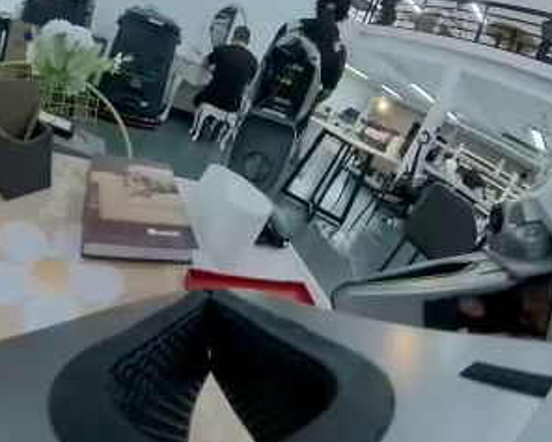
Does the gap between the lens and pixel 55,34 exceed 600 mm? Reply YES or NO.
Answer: NO.
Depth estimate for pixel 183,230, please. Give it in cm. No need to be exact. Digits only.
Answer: 40
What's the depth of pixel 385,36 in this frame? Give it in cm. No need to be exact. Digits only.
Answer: 463
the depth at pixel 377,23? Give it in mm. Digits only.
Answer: 4792
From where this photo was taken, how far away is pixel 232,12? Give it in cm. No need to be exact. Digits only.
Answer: 266
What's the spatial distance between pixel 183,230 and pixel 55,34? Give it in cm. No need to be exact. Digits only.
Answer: 37
